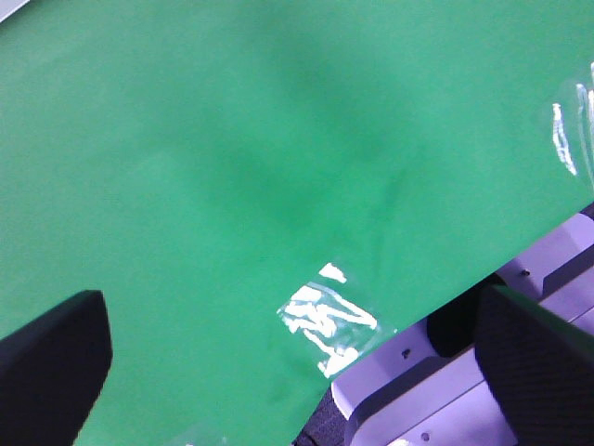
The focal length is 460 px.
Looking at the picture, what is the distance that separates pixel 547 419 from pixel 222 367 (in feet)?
0.85

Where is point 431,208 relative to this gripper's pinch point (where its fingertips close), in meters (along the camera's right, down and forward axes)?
(0.092, -0.028, 0.190)

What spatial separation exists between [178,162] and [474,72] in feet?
0.67

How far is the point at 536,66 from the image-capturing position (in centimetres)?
30.3

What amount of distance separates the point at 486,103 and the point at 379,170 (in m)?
0.08

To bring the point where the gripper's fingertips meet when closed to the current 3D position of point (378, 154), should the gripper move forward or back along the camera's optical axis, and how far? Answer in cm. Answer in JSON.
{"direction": "forward", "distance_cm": 18.7}

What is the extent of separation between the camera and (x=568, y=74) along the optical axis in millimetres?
304

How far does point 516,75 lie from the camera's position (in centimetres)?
30.4

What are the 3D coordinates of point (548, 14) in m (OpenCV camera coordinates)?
(0.164, -0.122, 0.300)

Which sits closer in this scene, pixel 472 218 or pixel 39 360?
pixel 39 360

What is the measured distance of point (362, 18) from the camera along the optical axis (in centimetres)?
29.9

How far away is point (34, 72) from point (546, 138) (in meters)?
0.34

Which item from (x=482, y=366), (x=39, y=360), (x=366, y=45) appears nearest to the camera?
(x=39, y=360)

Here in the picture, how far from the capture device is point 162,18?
0.29 m

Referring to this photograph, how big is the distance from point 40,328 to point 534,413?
4.15 inches

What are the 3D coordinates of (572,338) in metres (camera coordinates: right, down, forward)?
(0.054, 0.027, 0.090)

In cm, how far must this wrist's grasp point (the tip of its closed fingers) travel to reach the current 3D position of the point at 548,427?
6.0

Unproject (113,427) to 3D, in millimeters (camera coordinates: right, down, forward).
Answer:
(-127, 157, 324)

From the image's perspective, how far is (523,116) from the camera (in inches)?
12.04

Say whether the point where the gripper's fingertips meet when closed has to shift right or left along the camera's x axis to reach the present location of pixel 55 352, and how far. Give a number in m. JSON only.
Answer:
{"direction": "left", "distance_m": 0.049}

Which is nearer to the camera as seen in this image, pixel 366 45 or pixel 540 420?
pixel 540 420

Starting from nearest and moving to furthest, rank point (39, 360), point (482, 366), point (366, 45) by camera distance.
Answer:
point (39, 360) < point (482, 366) < point (366, 45)

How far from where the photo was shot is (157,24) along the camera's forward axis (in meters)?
0.29

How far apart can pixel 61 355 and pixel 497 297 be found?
0.10 meters

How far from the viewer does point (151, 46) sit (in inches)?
11.63

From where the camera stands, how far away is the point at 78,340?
104mm
